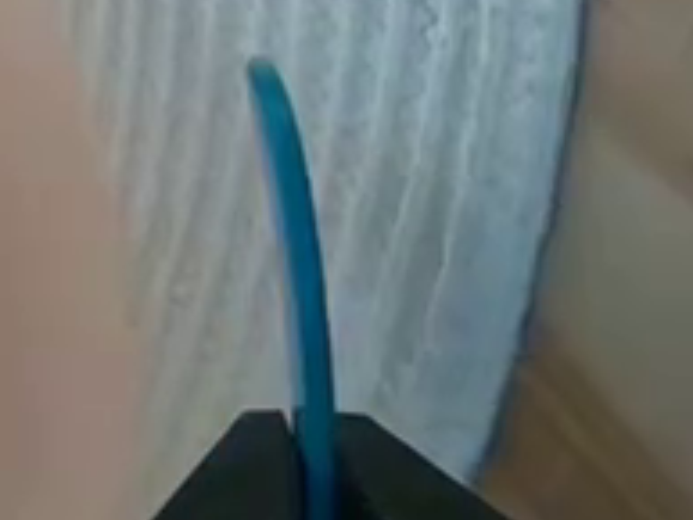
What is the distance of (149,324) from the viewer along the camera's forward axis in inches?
5.44

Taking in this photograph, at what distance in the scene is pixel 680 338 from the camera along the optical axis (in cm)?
11.3

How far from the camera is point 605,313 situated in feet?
0.381

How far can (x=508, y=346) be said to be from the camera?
12.0 cm

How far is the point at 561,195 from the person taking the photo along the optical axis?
11.8 centimetres

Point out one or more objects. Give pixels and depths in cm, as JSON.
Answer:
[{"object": "teal-handled spoon", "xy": [314, 421], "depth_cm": 10.5}]

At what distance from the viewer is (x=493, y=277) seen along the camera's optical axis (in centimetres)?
12.1

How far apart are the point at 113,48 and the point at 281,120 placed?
27mm

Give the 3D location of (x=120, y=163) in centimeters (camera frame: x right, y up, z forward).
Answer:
(-2.8, 1.2, 13.9)

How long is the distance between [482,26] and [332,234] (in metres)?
0.027

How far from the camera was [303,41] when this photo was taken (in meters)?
0.129

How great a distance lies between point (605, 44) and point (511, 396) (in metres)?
0.036

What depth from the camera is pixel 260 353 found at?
0.132 metres

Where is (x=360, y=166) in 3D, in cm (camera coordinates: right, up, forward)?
(0.1, 1.0, 12.6)
